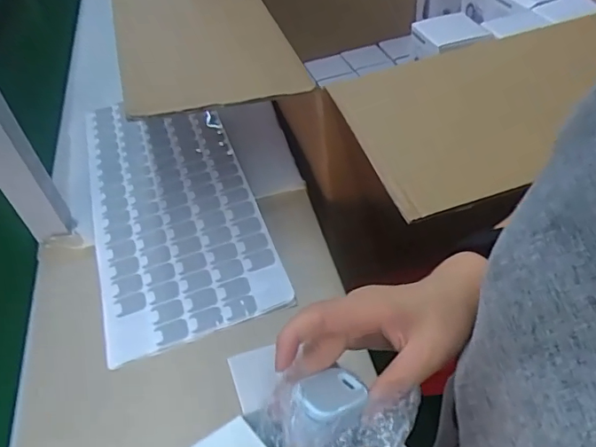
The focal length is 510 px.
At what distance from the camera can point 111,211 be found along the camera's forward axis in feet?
2.124

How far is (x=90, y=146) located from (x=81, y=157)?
0.030 metres

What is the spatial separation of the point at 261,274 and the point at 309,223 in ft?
0.317

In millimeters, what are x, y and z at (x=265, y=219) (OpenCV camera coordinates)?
(-40, -5, 621)

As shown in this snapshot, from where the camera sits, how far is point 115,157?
2.401 ft

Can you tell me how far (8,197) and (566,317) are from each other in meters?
0.600

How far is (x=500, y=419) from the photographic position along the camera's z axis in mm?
194

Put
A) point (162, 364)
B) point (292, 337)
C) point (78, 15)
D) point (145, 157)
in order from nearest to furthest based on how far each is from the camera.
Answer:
point (292, 337), point (162, 364), point (145, 157), point (78, 15)

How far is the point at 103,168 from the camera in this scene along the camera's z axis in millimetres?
718

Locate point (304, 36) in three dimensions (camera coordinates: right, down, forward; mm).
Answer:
(13, -370, 1002)

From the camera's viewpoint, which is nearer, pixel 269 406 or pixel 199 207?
pixel 269 406

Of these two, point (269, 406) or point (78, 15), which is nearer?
point (269, 406)

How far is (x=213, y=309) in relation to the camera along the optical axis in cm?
53.7

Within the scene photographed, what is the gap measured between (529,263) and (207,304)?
402 millimetres

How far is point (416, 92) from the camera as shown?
584 mm

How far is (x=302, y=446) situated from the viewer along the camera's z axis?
251mm

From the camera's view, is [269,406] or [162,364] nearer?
[269,406]

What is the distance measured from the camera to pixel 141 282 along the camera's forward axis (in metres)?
0.573

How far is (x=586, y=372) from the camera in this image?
15.8cm

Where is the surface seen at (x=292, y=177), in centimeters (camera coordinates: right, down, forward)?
(-0.8, -6.6, 72.6)

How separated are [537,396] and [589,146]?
0.098 meters

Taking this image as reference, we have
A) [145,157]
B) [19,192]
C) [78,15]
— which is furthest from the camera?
[78,15]

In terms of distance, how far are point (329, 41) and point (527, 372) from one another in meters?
0.968
